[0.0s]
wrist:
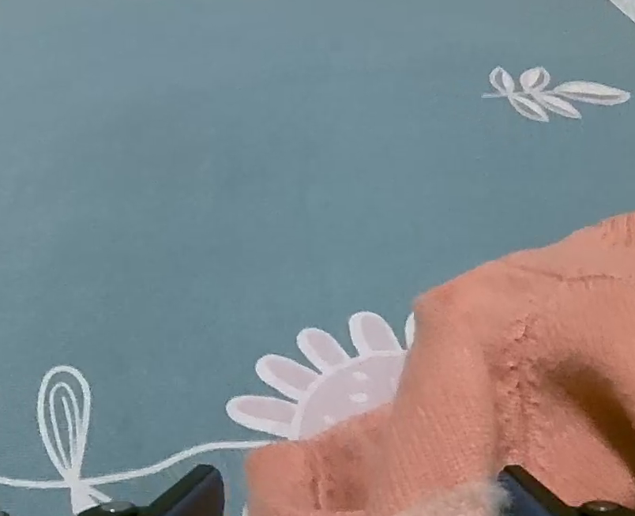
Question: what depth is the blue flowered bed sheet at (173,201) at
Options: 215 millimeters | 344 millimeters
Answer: 344 millimeters

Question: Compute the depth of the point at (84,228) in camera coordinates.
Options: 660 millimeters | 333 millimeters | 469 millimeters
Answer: 333 millimeters

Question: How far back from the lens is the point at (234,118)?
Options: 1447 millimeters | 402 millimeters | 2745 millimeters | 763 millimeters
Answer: 402 millimeters

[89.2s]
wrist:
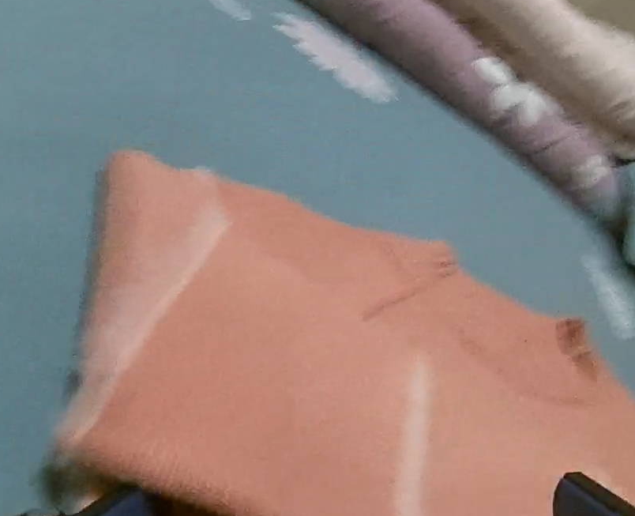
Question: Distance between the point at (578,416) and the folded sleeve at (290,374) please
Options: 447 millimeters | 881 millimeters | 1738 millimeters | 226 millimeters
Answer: 226 millimeters

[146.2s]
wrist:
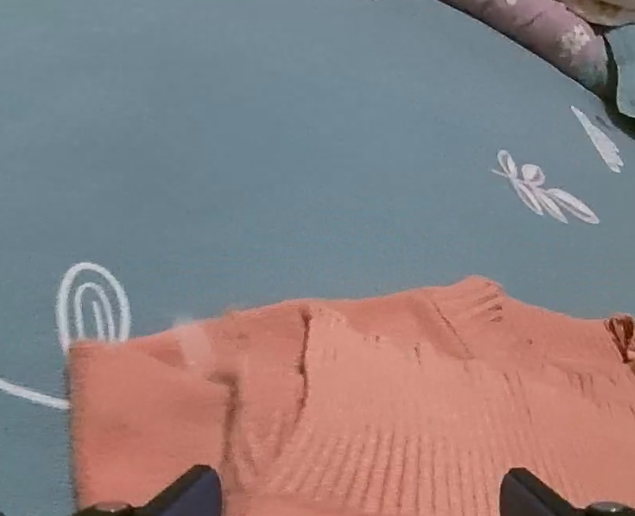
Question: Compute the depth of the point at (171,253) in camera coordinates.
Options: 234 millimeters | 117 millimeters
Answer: 234 millimeters

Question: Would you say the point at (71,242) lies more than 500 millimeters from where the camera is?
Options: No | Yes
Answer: No

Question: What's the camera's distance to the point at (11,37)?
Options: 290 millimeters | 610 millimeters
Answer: 290 millimeters

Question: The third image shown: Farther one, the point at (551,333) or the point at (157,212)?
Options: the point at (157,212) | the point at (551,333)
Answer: the point at (551,333)

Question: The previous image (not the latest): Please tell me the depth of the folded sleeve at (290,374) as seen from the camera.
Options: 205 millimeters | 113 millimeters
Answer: 205 millimeters

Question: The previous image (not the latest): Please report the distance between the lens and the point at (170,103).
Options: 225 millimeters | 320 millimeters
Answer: 320 millimeters

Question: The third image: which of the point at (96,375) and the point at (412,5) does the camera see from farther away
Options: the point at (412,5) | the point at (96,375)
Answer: the point at (412,5)

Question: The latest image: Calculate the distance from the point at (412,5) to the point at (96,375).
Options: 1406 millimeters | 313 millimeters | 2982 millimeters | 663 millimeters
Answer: 663 millimeters

